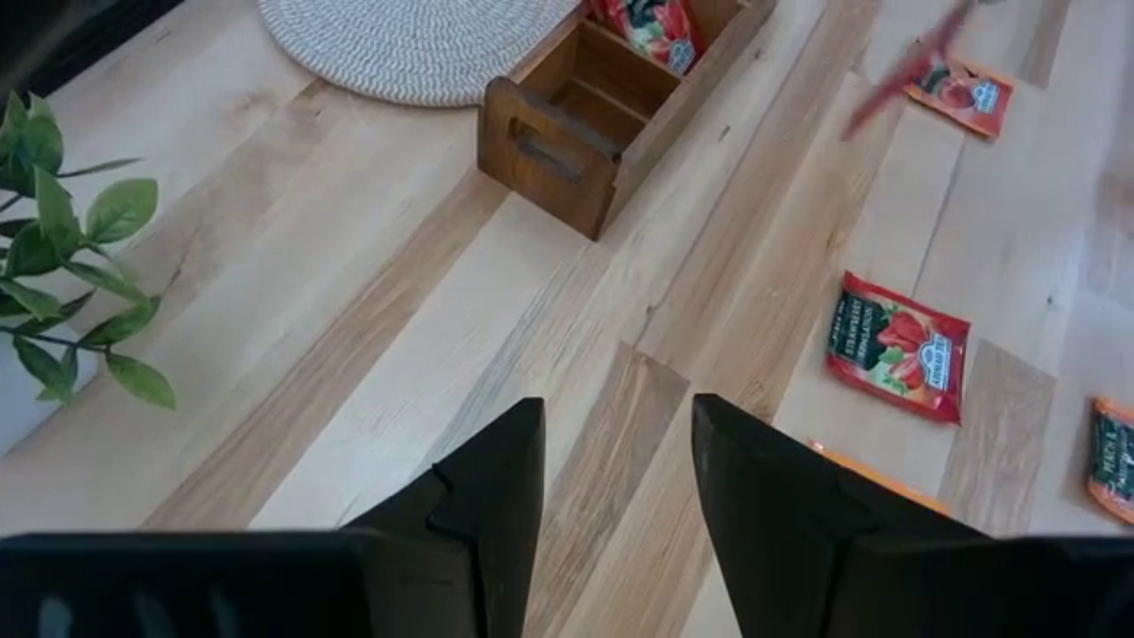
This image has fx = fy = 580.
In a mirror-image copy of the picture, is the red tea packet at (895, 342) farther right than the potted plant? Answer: no
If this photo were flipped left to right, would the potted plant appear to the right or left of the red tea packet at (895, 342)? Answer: right
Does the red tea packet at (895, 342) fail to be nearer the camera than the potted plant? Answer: yes
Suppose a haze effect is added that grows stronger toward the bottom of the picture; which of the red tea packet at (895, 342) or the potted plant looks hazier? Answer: the red tea packet
